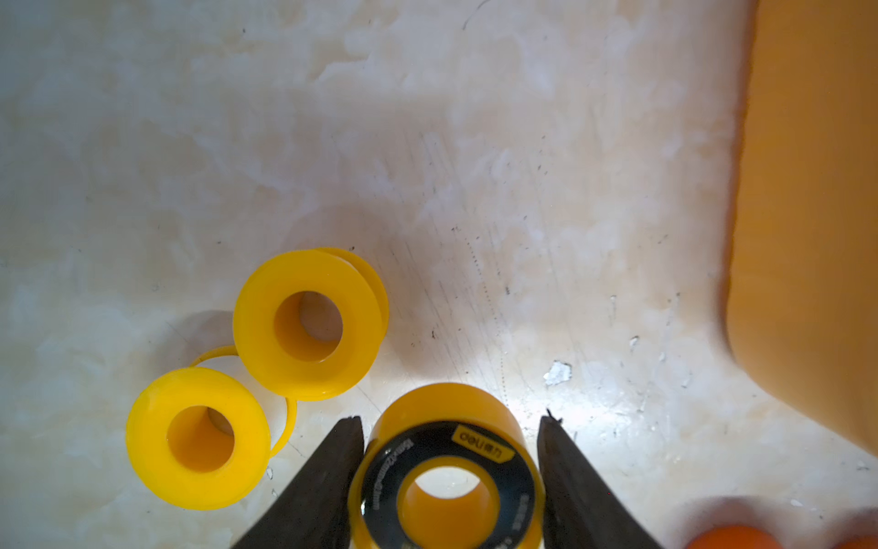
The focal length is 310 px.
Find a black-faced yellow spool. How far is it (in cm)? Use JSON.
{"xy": [446, 426], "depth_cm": 7.8}
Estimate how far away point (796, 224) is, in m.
0.115
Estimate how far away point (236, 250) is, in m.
0.140
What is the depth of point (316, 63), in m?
0.133
